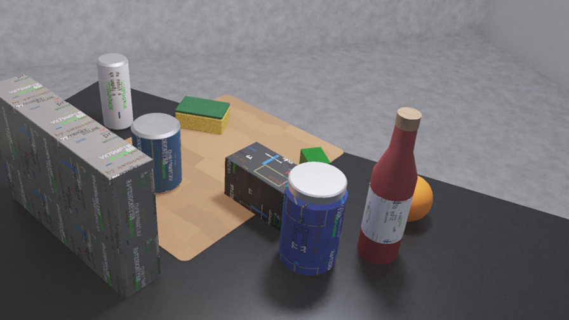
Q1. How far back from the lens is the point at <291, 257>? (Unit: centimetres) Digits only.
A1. 74.9

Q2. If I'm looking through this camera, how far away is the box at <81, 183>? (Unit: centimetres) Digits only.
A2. 65.3

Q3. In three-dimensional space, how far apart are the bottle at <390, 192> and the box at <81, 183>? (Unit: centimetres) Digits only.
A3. 38.3

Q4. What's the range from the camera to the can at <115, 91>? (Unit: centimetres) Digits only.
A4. 97.7

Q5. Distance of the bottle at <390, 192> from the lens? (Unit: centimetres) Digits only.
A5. 72.0

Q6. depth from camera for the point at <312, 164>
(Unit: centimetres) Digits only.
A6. 73.7

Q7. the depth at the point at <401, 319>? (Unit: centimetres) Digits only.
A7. 71.3

